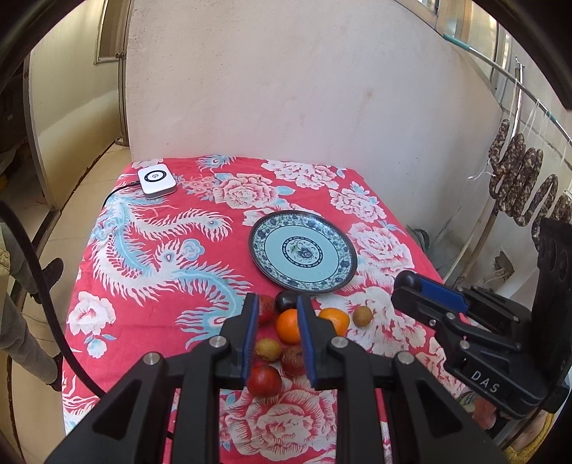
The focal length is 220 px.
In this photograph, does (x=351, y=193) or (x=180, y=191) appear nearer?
(x=180, y=191)

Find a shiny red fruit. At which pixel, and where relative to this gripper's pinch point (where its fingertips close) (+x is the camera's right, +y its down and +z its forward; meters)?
[264,381], offset (-0.009, 0.077, 0.021)

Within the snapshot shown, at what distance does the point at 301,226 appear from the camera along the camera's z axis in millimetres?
330

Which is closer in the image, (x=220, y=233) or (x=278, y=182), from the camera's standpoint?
(x=220, y=233)

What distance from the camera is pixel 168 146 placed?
385mm

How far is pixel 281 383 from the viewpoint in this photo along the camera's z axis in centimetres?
16.1

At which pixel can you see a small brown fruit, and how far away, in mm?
[363,316], 223 mm

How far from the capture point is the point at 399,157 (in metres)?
0.55

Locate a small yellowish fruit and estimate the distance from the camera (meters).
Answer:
(269, 350), 0.179 meters

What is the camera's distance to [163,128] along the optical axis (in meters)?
0.35

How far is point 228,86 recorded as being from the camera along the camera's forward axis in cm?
33.0

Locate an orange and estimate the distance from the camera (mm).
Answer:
[287,326], 192 mm

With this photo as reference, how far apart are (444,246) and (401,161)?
2.252 ft

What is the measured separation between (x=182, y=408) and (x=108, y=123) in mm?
2386

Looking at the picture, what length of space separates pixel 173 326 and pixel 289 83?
453 millimetres

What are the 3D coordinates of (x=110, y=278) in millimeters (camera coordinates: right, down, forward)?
(-199, 42, 205)

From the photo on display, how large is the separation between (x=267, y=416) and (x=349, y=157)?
56.5 centimetres

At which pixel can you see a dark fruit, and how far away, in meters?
(286, 299), 0.219 meters

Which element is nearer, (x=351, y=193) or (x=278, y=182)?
(x=278, y=182)

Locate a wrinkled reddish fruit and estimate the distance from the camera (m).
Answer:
[292,361], 0.170 m

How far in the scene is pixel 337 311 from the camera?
21.3 centimetres

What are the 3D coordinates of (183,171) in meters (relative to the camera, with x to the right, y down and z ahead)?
(-0.181, -0.142, 0.383)

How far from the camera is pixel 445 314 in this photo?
10.0 cm
